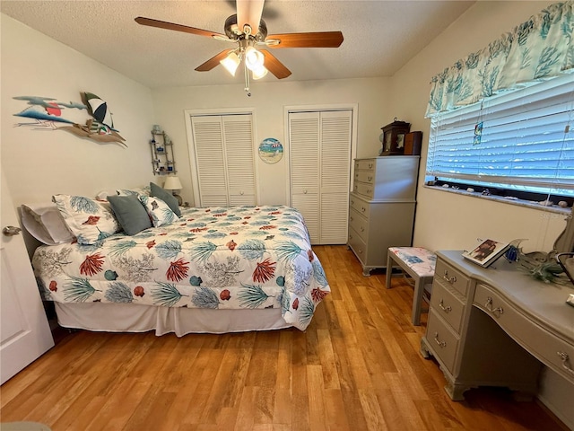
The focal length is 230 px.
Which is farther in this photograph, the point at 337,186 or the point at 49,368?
the point at 337,186

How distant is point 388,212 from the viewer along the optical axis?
262 cm

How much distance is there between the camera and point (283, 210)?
115 inches

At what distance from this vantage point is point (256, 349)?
1691 millimetres

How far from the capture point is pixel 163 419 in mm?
1235

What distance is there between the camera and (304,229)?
2467 millimetres

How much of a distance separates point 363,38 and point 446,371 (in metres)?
2.65

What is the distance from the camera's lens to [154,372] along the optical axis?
1.52 metres

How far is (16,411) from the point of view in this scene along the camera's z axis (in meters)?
1.29

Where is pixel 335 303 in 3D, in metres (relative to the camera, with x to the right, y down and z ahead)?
(0.46, 0.84, 2.21)

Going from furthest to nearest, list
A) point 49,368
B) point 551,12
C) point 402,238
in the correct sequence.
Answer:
point 402,238, point 49,368, point 551,12

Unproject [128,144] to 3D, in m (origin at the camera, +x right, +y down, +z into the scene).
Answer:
(-2.00, -0.90, 2.95)

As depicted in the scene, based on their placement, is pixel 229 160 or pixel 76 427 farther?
pixel 229 160

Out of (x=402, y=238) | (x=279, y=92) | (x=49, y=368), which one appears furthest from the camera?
(x=279, y=92)

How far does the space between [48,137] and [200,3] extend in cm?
168

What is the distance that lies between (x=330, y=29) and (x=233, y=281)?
223 cm

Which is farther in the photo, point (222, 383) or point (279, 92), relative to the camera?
point (279, 92)

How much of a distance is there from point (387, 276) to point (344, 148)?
191cm

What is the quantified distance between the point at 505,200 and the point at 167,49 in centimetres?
307

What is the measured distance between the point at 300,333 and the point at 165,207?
1783 millimetres

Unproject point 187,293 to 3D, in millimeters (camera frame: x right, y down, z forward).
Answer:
(-720, 563, 1691)

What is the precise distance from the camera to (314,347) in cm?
170

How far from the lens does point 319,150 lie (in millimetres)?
3438
